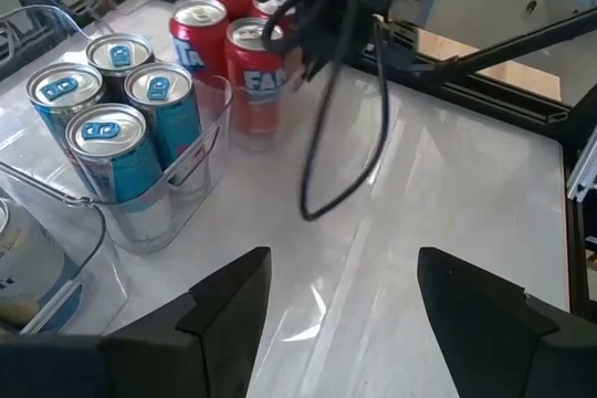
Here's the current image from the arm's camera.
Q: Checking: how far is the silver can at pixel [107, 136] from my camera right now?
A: 227 millimetres
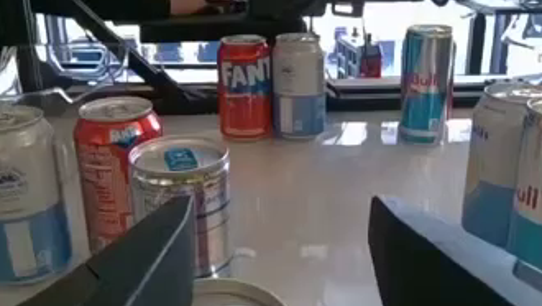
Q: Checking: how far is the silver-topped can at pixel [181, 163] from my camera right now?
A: 268 millimetres
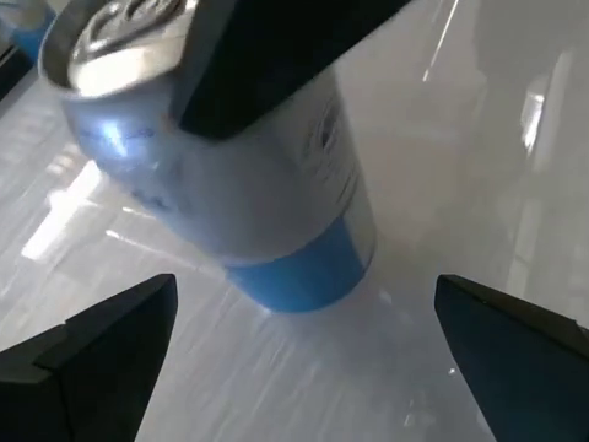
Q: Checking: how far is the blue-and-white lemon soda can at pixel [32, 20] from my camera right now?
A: 266 millimetres
